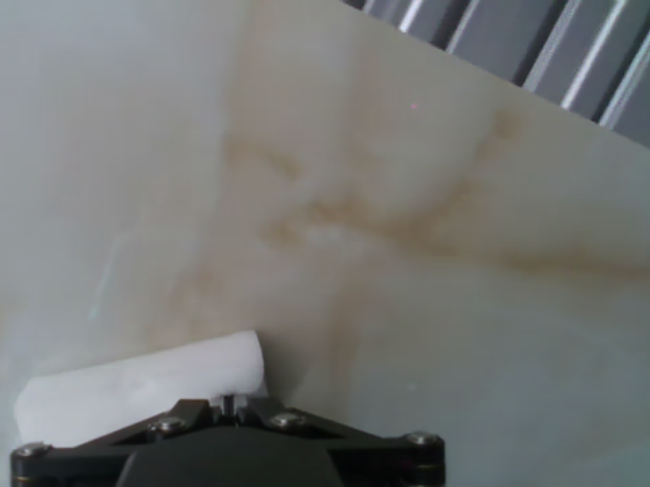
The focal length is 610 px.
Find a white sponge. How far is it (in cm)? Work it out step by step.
Location: (76, 405)
Endpoints: (17, 420), (263, 365)
Span in the image = sqrt((263 - 17)**2 + (420 - 365)**2) = 252 px
True span ~ 9.5 cm
Depth = focal length * true span / span in the image = 610 * 9.5 / 252 = 23.0 cm
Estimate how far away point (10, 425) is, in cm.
27.0
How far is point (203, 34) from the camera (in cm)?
25.3
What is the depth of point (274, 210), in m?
0.264
